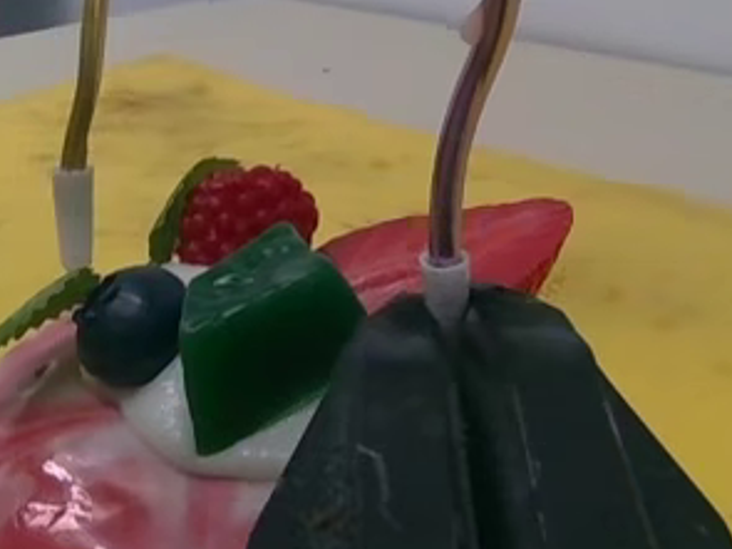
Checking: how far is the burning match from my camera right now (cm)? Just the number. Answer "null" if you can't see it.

null

Point x=457, y=344 — depth (cm)? Just the number.

8.9

How far is the strawberry from where the picture was taken (cm)? Just the number. Answer "null" if you can't see it.

12.0

Find the distance between point x=398, y=505 and the camera. Use cm. Just the number.

6.4

